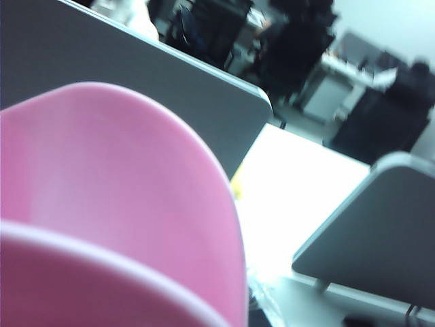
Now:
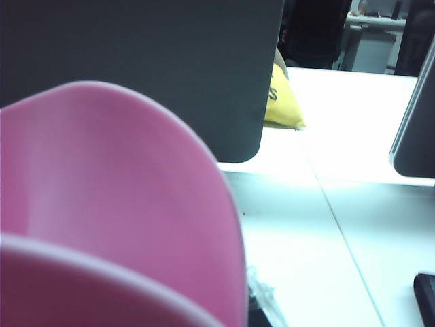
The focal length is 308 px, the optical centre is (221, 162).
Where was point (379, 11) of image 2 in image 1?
[349, 57]
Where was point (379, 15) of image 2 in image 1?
[348, 61]
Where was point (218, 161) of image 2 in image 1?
hidden
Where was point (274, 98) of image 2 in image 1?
hidden
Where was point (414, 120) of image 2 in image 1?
[313, 250]
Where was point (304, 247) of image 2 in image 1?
out of view
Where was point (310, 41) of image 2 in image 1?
[281, 69]
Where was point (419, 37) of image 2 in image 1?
[365, 114]
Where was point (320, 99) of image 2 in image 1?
[265, 168]
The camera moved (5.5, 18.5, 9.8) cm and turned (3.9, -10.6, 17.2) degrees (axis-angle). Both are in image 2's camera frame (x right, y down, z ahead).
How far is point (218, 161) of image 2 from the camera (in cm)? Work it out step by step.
Same point in image 1: hidden, so can't triangulate
Depth: about 46.2 cm
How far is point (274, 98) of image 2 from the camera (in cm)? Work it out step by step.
Same point in image 1: hidden, so can't triangulate
Depth: about 64.9 cm
